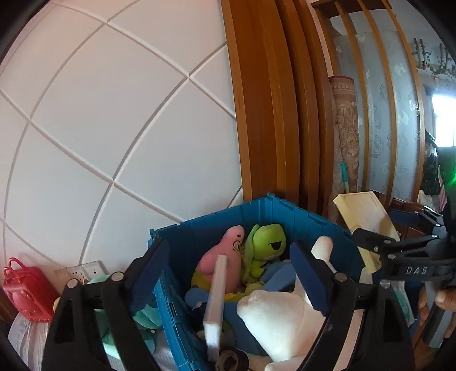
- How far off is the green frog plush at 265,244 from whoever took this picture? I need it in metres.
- ~0.456 m
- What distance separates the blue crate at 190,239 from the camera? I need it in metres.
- ~0.502 m
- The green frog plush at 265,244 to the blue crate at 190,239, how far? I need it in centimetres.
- ~21.5 cm
